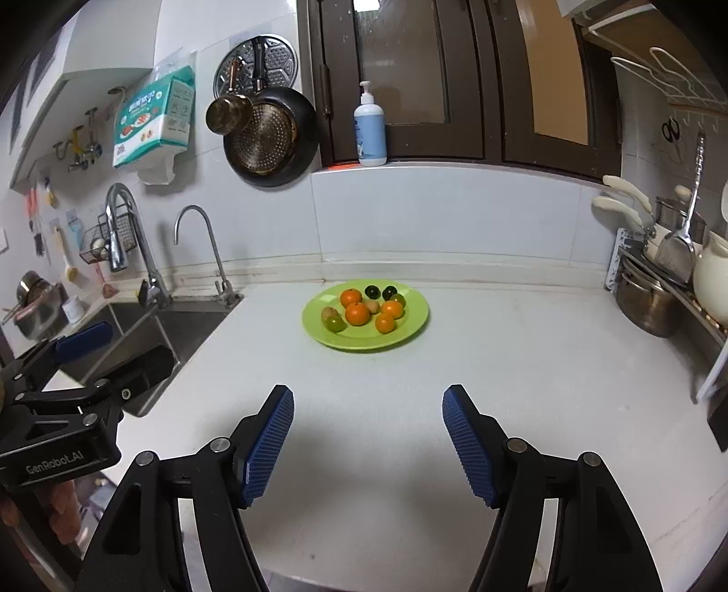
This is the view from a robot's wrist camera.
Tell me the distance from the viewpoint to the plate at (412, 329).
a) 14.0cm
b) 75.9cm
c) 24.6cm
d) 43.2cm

d

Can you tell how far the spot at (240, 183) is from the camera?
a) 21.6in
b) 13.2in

a

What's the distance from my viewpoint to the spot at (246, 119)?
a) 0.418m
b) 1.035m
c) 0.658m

a

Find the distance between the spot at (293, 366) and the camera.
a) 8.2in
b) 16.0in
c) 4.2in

b

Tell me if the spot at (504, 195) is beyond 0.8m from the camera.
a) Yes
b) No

b

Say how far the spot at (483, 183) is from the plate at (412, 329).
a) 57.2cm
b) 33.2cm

b

